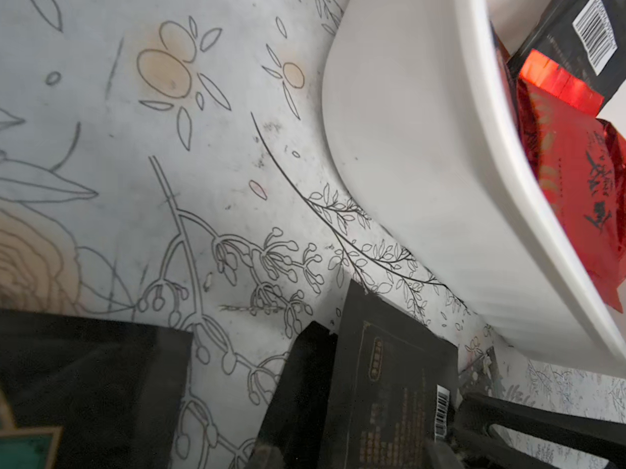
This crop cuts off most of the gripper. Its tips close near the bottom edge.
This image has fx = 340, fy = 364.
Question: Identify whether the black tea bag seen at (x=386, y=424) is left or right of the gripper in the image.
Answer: right

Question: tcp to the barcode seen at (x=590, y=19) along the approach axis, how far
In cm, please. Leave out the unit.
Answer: 13.7

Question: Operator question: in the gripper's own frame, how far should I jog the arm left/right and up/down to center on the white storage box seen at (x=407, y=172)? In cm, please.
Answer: right by 1.7, up by 6.7

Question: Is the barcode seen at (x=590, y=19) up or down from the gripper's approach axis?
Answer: up

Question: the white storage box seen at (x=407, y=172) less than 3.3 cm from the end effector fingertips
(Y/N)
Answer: N

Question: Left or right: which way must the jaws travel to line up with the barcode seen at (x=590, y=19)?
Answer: right

